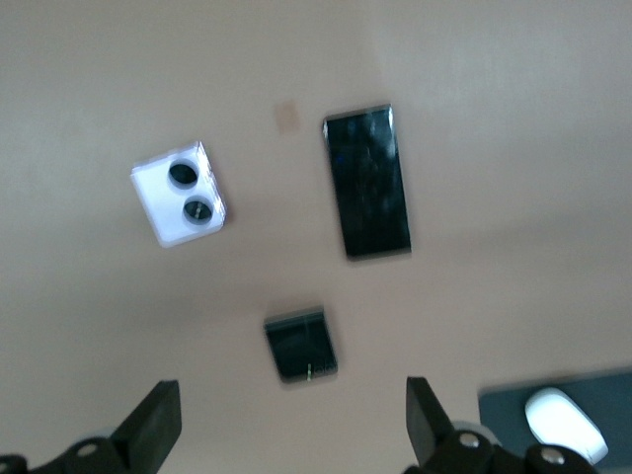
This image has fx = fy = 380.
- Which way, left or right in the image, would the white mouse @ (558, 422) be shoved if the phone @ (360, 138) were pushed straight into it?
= right
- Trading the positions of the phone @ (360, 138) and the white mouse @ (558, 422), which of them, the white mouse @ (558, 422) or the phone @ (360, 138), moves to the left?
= the white mouse
